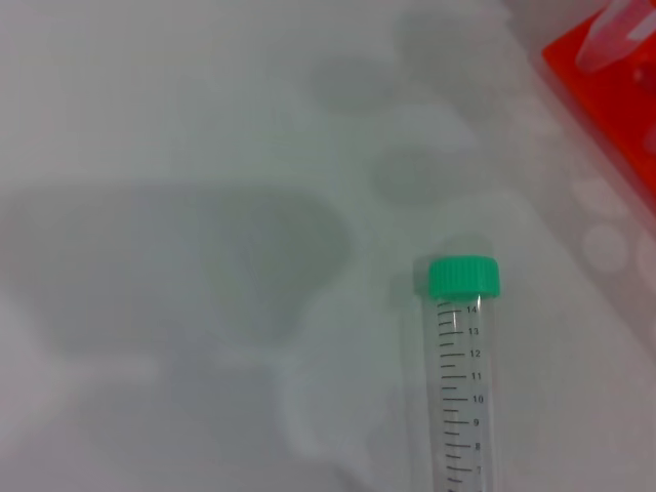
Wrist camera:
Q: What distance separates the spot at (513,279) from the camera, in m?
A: 0.204 m
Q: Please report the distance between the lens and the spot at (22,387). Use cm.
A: 17.2 cm
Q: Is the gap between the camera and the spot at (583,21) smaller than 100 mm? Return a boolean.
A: false
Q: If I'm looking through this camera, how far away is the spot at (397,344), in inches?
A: 7.6 in
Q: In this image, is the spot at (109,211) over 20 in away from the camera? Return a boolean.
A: false
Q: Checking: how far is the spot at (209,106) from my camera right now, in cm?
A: 20.0 cm
